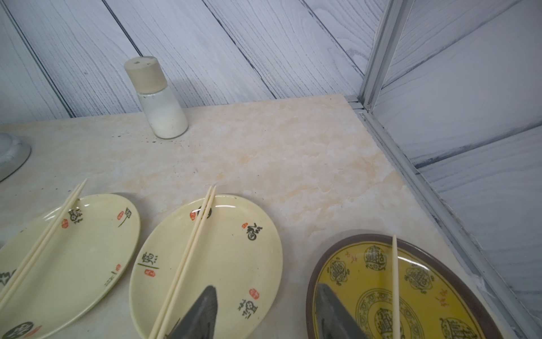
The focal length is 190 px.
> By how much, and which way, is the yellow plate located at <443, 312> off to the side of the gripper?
About 14.9 centimetres right.
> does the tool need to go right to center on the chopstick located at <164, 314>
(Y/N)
N.
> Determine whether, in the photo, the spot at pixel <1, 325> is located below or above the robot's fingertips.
In the photo, the spot at pixel <1, 325> is below the robot's fingertips.
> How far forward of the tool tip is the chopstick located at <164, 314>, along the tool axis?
I'd say 3.9 centimetres.
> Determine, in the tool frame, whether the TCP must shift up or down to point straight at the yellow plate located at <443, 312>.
Move down.
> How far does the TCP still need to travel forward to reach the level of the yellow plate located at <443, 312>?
Still 3.7 centimetres.
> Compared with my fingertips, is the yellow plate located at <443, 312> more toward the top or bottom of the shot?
The yellow plate located at <443, 312> is closer to the bottom edge than the fingertips.
